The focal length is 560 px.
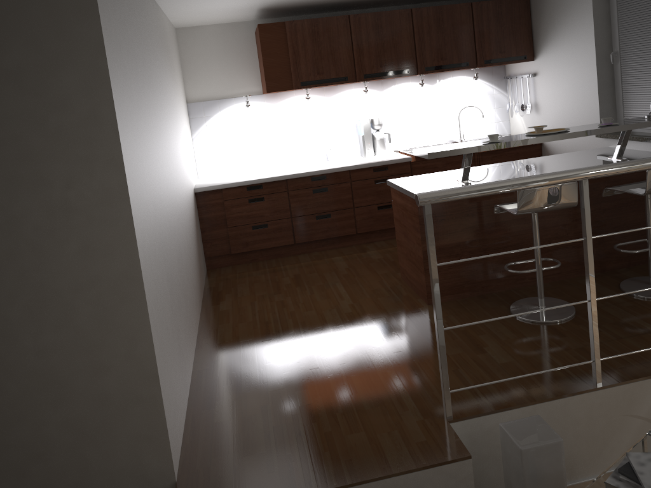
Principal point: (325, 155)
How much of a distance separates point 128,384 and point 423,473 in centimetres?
124

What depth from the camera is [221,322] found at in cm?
397

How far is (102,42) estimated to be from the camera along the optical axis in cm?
212

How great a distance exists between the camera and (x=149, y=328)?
7.38 ft

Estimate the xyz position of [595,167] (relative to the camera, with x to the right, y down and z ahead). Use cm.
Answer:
(123, 6, 254)

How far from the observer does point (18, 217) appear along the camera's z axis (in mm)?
2128

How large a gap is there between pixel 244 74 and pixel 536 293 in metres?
3.50

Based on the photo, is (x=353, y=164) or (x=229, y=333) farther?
(x=353, y=164)

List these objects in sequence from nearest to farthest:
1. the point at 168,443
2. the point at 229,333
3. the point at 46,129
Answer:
the point at 46,129 < the point at 168,443 < the point at 229,333

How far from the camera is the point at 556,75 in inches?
208

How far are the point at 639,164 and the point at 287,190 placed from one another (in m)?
3.30

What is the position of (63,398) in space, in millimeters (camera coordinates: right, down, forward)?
(-1046, 970, 2220)

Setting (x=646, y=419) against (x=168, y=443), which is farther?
(x=646, y=419)

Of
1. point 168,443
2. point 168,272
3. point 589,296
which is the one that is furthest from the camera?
point 168,272

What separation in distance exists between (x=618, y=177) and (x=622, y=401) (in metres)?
1.80

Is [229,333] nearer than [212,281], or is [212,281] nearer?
[229,333]

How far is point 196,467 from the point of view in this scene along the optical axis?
2402mm

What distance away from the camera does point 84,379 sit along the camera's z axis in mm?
2226

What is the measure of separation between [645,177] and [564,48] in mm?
1576

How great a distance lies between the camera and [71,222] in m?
2.16

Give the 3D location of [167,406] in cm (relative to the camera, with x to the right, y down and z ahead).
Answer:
(-67, 107, 237)

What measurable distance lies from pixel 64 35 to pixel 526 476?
2506mm

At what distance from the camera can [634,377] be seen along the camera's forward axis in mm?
2673
